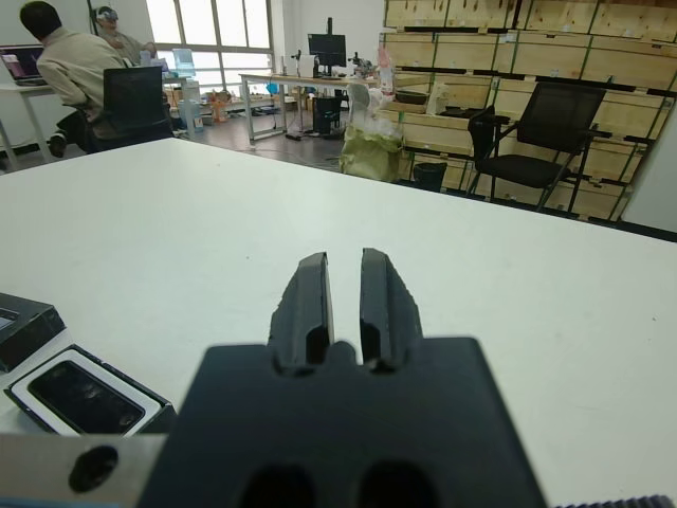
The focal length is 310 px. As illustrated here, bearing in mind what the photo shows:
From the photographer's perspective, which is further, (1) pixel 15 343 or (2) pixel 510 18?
(2) pixel 510 18

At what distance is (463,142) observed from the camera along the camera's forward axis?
92.93 inches

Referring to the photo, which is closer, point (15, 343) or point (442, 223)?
point (15, 343)

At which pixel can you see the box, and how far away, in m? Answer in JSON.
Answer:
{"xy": [160, 409], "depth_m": 0.192}

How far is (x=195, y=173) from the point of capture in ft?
2.20

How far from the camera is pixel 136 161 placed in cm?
72.5

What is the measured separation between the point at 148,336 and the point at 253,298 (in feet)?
0.31

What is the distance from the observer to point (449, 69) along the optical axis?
256.6 cm

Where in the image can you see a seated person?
(74, 70)

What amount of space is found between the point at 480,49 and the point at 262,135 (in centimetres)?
253.3

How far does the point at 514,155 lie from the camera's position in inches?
86.63

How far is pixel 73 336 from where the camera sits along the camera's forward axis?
0.26 m

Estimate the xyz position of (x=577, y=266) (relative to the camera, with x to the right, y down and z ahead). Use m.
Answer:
(0.295, -0.007, 0.406)

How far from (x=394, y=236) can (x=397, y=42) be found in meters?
2.99

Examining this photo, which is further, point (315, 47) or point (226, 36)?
point (226, 36)

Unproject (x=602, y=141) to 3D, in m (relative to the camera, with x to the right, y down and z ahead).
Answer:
(1.763, -0.909, 2.158)

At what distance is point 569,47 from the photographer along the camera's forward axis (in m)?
2.09

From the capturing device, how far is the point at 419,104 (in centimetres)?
265.9

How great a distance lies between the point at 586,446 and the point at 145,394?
289 mm
